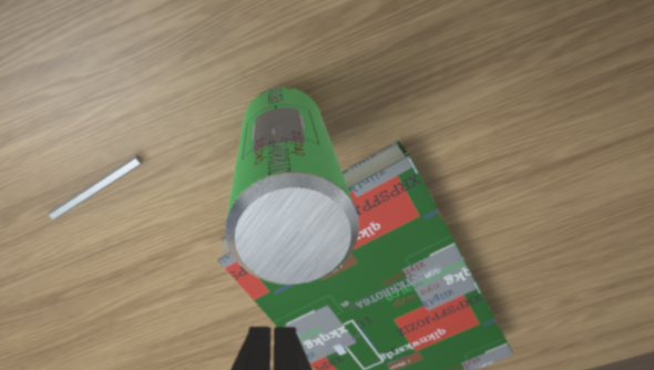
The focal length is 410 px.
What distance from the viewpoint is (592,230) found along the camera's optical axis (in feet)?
1.155

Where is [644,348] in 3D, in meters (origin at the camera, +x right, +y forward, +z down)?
(0.303, 0.430, 0.158)

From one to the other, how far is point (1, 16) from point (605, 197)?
17.10 inches

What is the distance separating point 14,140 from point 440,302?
333mm

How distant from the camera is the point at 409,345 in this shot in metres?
0.352

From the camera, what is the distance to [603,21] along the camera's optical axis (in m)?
0.272

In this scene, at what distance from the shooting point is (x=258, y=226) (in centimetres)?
15.2

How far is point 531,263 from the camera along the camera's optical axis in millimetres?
361

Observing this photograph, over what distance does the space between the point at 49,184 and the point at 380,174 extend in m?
0.233

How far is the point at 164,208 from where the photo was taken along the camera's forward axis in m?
0.292

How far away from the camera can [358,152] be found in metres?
0.292

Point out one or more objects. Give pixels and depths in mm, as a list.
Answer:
- can (288, 193): 147 mm
- book (387, 296): 323 mm

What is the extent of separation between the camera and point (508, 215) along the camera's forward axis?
0.334 meters

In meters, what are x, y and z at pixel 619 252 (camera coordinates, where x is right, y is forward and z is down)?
(0.239, 0.366, 0.056)

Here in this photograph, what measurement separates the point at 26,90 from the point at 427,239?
0.288 m
